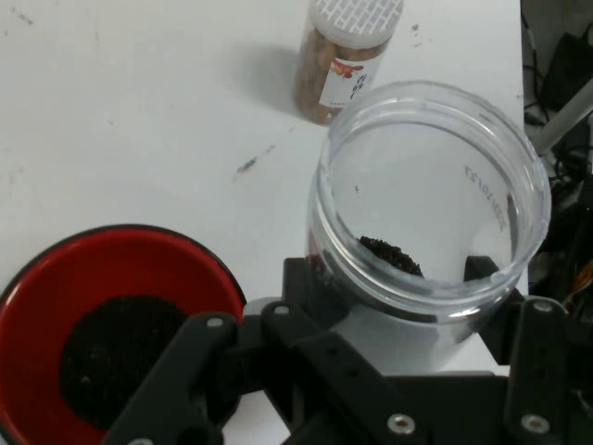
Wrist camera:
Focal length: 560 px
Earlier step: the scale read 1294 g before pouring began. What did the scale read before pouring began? The scale read 1294 g before pouring began.
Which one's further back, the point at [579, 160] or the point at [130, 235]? the point at [579, 160]
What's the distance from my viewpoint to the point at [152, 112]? 469 mm
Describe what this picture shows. A black gripper holds a clear open jar with a little dark material in it above a white table, near a bowl of dark grains and a small jar with a white lid.
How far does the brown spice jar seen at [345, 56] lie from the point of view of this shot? 400 mm
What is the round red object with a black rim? A bowl
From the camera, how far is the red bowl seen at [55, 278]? 362 mm
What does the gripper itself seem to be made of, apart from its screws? Black plastic or metal
